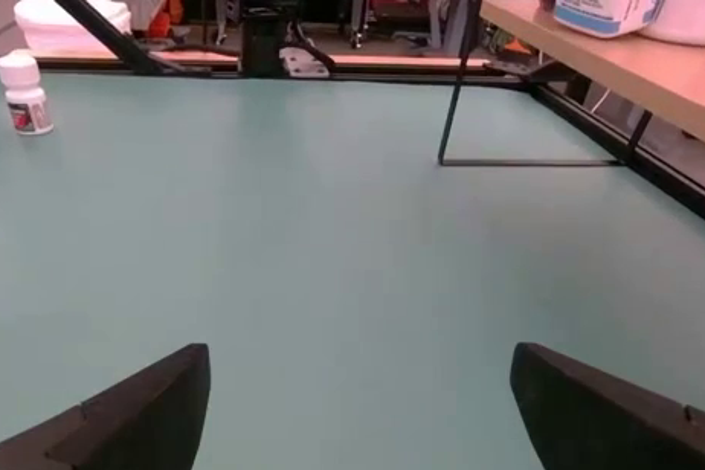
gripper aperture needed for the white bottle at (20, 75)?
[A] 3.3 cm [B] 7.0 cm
[A] 3.3 cm
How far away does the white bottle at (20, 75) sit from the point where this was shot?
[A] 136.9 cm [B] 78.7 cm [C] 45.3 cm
[C] 45.3 cm
